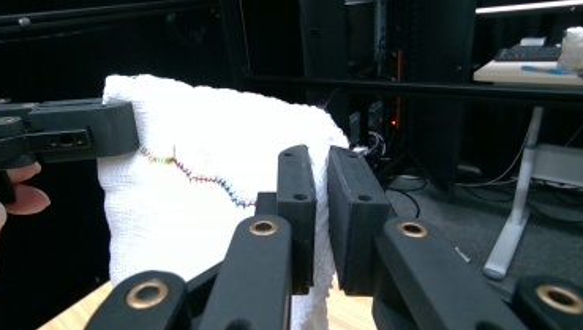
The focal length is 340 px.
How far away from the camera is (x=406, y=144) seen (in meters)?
1.992

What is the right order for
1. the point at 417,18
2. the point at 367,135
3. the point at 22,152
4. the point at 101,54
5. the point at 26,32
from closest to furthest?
1. the point at 22,152
2. the point at 26,32
3. the point at 101,54
4. the point at 417,18
5. the point at 367,135

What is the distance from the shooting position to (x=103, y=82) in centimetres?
108.9

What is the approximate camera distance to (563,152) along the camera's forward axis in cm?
127.8

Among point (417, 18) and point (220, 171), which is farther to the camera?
point (417, 18)

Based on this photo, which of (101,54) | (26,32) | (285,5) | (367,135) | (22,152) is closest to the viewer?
(22,152)

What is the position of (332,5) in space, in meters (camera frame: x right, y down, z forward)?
(0.161, -0.625, 1.339)

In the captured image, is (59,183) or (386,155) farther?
(386,155)

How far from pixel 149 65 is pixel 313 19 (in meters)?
0.622

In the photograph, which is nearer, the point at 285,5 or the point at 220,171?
the point at 220,171

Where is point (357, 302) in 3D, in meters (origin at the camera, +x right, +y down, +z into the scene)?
(0.089, 0.184, 0.458)

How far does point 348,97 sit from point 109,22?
93.8 centimetres

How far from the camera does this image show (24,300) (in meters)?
1.108

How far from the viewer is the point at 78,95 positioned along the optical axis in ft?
3.423

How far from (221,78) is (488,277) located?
1281 millimetres

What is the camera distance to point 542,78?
0.887 m

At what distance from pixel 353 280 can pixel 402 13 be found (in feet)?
6.177

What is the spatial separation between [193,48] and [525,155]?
134.2cm

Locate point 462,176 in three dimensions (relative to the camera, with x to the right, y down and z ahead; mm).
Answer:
(954, 62, 1918)

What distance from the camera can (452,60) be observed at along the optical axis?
1.361 meters

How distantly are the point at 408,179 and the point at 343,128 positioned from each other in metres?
0.675

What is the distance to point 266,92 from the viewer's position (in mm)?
1434

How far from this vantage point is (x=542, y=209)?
1.574 metres
